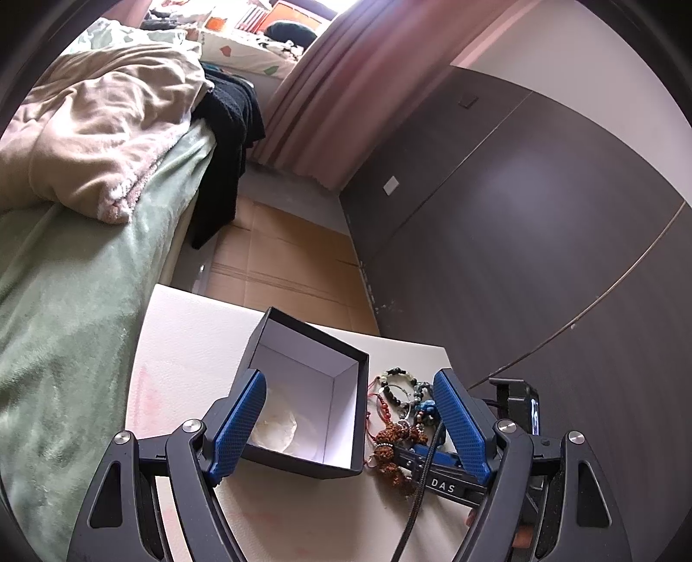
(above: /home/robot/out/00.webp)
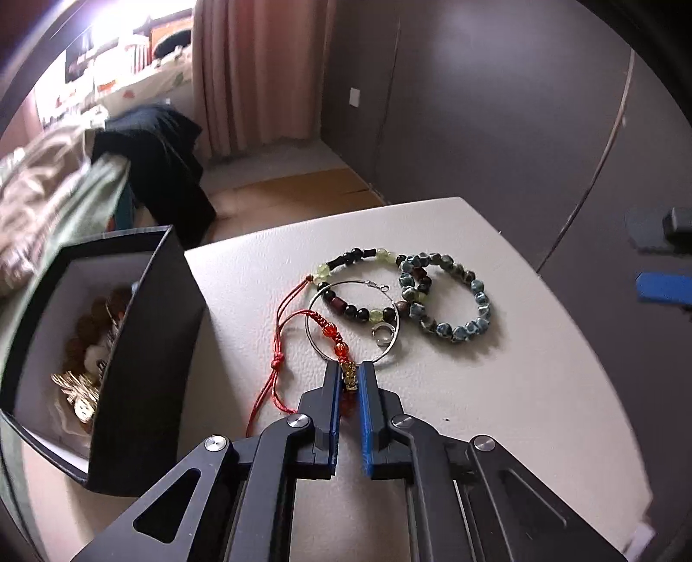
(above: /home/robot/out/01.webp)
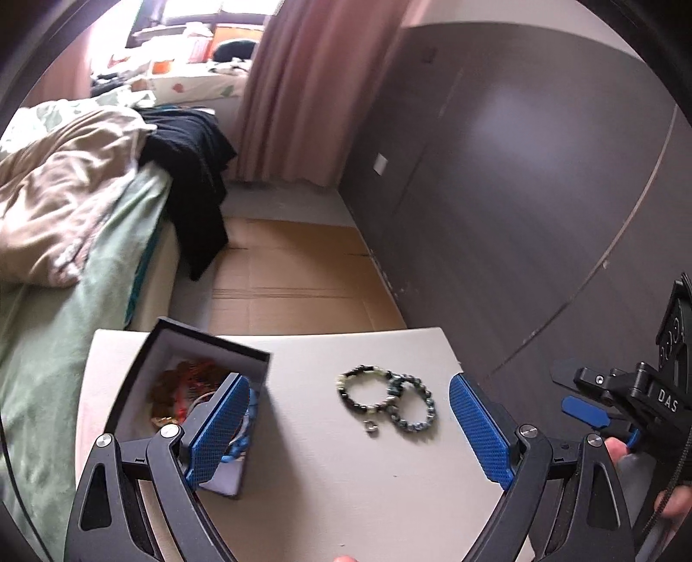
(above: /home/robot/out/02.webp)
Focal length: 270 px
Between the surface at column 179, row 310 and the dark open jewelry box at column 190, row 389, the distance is 69 cm.
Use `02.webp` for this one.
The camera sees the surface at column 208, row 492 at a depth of 15 cm.
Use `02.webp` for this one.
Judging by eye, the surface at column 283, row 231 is 119 cm from the camera.
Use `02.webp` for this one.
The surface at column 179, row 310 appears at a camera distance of 75 cm.
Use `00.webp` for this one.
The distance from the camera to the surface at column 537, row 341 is 59 cm.
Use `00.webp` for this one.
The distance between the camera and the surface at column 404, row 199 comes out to 117 cm.
